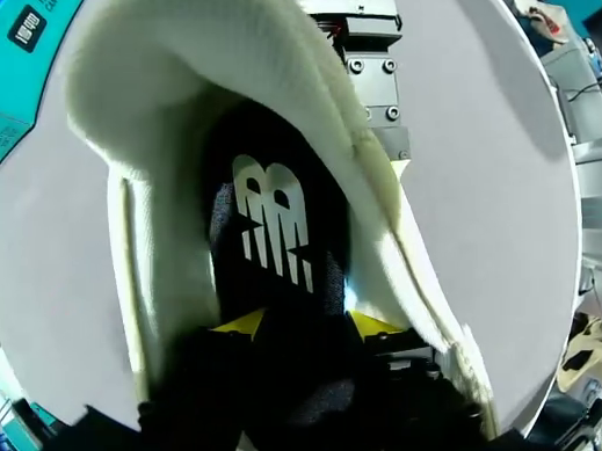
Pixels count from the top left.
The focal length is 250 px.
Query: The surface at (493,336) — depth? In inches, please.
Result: about 5.9 in
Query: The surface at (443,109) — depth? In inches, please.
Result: about 5.6 in
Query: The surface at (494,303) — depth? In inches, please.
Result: about 5.8 in
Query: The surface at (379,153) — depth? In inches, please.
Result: about 2.5 in
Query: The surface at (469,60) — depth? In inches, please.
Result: about 5.6 in
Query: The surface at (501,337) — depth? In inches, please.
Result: about 5.9 in
